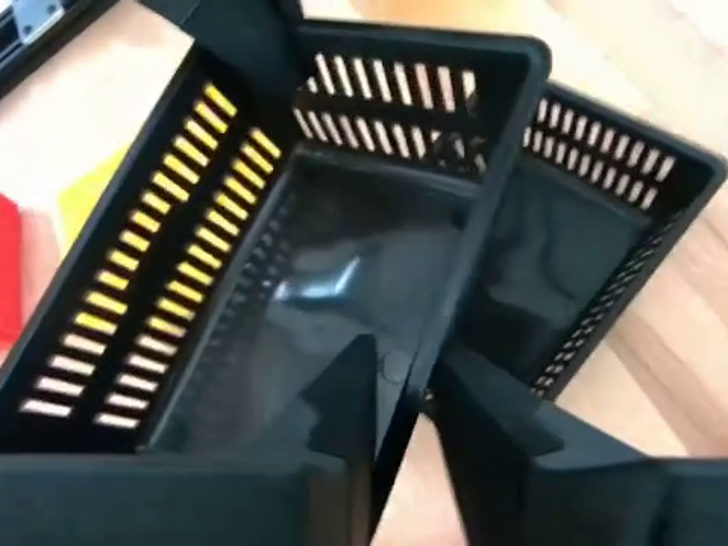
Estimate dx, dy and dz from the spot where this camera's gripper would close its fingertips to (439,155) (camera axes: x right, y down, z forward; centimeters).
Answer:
(1.4, -5.6, 4.3)

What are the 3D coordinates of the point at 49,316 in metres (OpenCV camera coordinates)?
(-0.083, 0.011, 0.128)

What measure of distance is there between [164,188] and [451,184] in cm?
8.8

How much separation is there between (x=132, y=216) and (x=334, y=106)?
6.9 cm

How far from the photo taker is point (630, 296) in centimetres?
19.5

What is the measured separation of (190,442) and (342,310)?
0.213ft

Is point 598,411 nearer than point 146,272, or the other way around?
point 146,272

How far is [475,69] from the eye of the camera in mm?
119

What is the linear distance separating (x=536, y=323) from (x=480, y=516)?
0.618 ft

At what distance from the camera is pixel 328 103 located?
15.6 centimetres

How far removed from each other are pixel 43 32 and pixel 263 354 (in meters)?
0.461

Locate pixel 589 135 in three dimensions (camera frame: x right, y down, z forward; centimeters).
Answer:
(10.6, -6.4, 23.1)

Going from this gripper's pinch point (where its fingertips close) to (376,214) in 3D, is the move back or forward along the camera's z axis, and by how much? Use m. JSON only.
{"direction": "forward", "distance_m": 0.055}

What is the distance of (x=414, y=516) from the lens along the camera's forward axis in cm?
24.5

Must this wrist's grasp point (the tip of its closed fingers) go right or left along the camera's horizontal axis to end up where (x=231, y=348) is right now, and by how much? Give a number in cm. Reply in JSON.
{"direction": "left", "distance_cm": 5.4}

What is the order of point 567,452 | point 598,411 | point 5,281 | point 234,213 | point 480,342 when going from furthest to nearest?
1. point 5,281
2. point 480,342
3. point 598,411
4. point 234,213
5. point 567,452

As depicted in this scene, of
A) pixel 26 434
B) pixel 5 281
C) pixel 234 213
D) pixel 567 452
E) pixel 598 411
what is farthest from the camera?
pixel 5 281

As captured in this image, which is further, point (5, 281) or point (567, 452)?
point (5, 281)

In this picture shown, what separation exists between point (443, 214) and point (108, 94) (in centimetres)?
38.5

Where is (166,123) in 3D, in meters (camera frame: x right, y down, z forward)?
(-0.057, -0.043, 0.141)

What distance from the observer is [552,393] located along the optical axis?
195mm

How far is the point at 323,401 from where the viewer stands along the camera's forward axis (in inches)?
2.90

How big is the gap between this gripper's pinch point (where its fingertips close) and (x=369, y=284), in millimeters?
51

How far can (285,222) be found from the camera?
17.4cm

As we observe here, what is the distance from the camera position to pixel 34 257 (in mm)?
395

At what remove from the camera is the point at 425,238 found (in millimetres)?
157

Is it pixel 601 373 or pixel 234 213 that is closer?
pixel 234 213
